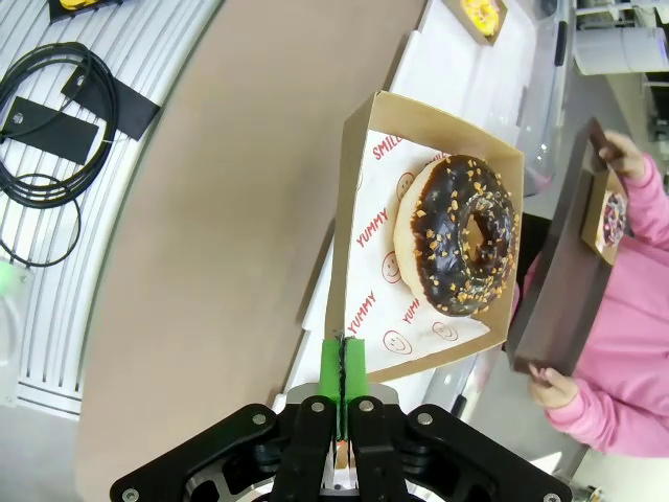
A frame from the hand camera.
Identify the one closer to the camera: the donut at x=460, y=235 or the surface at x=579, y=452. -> the donut at x=460, y=235
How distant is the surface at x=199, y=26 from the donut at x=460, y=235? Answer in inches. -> 21.3 in
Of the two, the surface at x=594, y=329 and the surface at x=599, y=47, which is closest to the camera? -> the surface at x=594, y=329
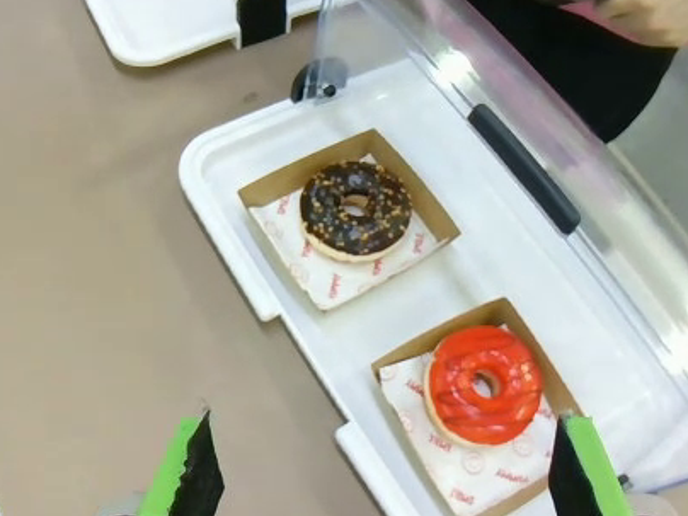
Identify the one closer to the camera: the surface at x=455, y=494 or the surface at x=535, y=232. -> the surface at x=455, y=494
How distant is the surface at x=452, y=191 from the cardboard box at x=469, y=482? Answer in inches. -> 10.4 in
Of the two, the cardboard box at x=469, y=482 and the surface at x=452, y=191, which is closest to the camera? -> the cardboard box at x=469, y=482
